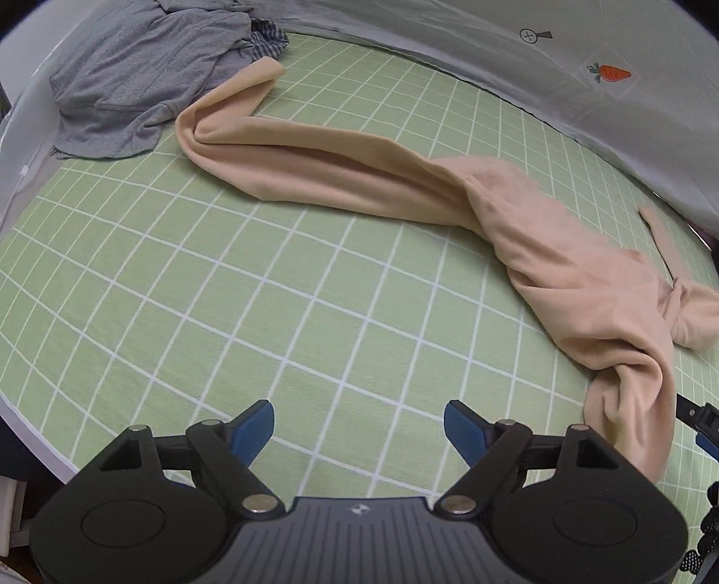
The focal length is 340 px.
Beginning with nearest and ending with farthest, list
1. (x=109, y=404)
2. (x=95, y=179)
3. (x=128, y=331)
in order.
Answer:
(x=109, y=404)
(x=128, y=331)
(x=95, y=179)

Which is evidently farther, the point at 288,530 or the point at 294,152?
the point at 294,152

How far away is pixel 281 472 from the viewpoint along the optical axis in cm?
17.7

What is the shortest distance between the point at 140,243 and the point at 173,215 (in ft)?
0.12

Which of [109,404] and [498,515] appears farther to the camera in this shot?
[109,404]

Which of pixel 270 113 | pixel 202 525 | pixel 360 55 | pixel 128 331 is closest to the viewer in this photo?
pixel 202 525

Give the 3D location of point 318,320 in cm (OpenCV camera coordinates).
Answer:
(-2.6, -0.4, 21.8)

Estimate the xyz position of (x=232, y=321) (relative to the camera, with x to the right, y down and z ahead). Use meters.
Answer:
(-0.083, -0.003, 0.209)

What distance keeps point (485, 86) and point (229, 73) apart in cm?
39.7

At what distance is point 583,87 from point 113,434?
0.70m

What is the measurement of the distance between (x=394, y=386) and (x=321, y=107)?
1.033 ft

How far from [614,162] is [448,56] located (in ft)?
1.13

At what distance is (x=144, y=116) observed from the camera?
26.2 cm

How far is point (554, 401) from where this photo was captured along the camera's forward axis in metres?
0.22

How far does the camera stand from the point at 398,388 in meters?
0.21

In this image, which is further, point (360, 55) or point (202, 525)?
point (360, 55)

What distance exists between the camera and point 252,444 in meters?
0.11

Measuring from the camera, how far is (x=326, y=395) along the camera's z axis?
0.654ft

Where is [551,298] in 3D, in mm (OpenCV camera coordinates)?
(150, -22, 230)

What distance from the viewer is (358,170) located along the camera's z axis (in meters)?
0.25

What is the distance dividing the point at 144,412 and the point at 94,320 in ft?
0.28

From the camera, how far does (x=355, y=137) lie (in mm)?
227

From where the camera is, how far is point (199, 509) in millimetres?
54
